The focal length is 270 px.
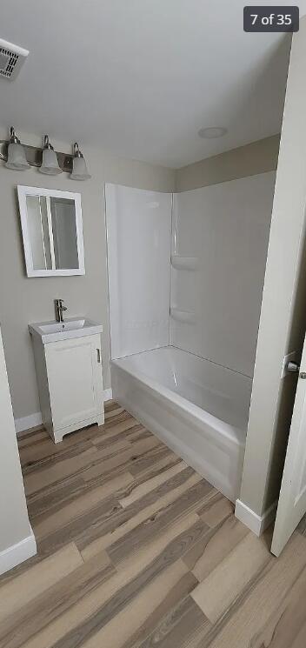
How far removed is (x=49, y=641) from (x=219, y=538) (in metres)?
0.82

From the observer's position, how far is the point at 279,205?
3.58 feet

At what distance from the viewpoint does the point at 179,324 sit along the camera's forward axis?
289 centimetres

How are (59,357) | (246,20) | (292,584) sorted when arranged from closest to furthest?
(246,20) → (292,584) → (59,357)

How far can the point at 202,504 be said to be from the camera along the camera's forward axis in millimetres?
1575

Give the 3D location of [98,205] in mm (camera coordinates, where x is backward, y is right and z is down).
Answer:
(-2242, -452, -984)

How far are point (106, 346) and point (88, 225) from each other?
3.56 ft

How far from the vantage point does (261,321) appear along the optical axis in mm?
1222

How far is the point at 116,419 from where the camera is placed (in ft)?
7.88

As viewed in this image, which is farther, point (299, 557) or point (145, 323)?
point (145, 323)

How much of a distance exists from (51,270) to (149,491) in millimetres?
1692

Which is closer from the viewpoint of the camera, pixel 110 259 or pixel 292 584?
pixel 292 584

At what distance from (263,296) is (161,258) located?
1672 millimetres

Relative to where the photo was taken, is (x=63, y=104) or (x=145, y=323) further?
(x=145, y=323)

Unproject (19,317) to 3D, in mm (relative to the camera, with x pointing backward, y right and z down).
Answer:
(-2045, -1013, -46)

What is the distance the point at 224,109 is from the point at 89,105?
75 centimetres

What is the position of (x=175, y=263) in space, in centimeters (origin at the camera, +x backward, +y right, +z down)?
(-275, 23, -62)

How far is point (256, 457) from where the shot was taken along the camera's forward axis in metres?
1.34

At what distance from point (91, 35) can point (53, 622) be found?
7.47 feet

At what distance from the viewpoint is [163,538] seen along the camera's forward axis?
1380 millimetres

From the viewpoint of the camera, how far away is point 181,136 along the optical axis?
1.86 m

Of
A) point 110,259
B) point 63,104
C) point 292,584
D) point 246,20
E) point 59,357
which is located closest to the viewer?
point 246,20

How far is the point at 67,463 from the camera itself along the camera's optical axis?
1.90 meters
